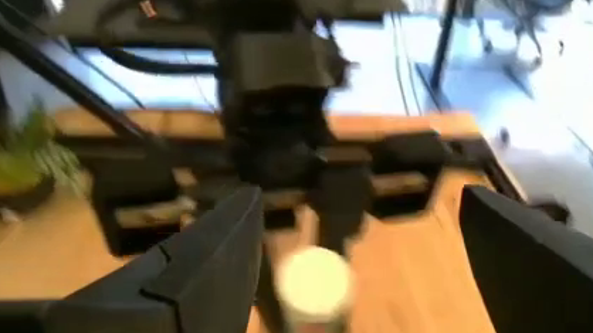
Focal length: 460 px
Does the white cap fit in 6 centimeters of space side to side?
Answer: Yes.
